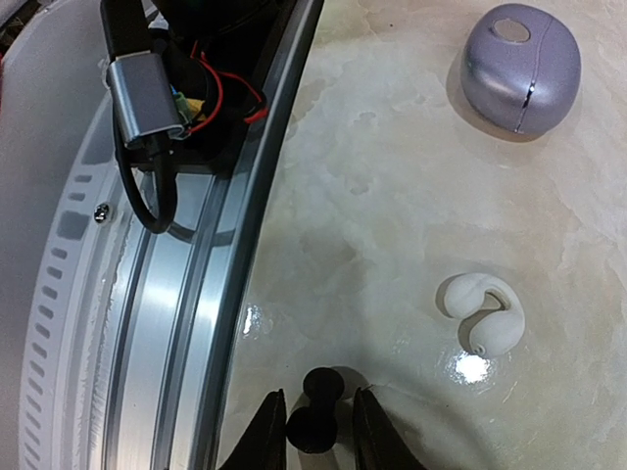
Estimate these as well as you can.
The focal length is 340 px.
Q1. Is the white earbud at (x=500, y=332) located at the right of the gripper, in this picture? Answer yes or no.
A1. Yes.

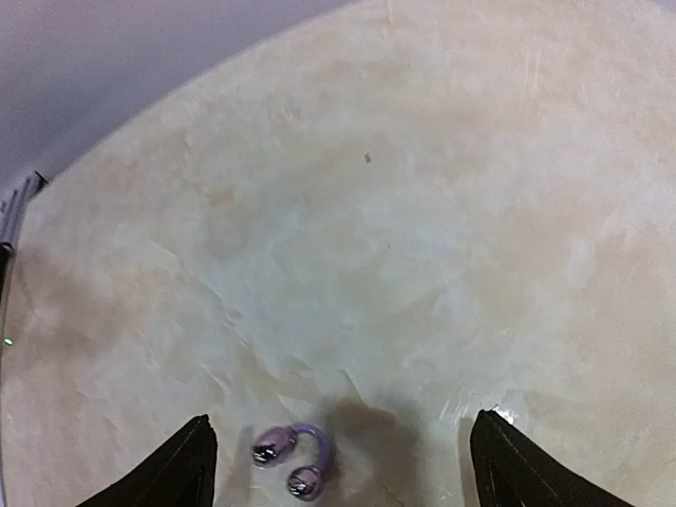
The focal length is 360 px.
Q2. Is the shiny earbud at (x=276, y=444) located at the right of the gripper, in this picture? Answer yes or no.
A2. No.

